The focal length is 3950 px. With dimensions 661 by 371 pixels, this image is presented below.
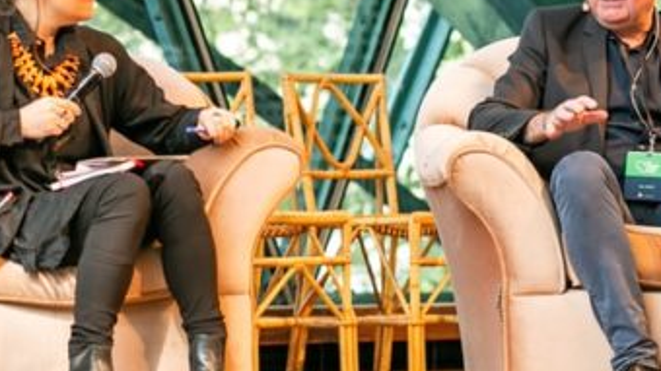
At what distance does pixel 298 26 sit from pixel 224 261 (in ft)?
17.1

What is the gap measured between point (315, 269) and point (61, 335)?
4439mm

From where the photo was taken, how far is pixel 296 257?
1151 centimetres

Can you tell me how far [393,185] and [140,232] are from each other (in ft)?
15.4

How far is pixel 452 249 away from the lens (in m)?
8.46

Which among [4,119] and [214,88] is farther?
[214,88]

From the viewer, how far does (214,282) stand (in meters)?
7.73

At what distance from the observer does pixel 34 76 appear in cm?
806

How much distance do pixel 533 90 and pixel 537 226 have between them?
56 cm

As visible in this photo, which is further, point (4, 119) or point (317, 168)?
point (317, 168)

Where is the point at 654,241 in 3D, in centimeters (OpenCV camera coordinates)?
(65, 11, 797)

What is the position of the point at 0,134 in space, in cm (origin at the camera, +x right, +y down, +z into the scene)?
(-65, -10, 772)

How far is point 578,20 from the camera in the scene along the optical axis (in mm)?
8611

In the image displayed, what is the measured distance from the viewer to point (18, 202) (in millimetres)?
7817

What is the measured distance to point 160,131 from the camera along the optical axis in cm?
842

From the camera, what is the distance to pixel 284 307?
1201cm

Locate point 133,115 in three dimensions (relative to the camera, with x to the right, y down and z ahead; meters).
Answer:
(-0.42, -0.15, 8.43)

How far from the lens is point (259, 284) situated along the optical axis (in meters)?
11.9

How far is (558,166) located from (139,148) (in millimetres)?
1314

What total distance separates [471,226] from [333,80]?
400 cm

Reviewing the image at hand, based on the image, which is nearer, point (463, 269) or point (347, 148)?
point (463, 269)
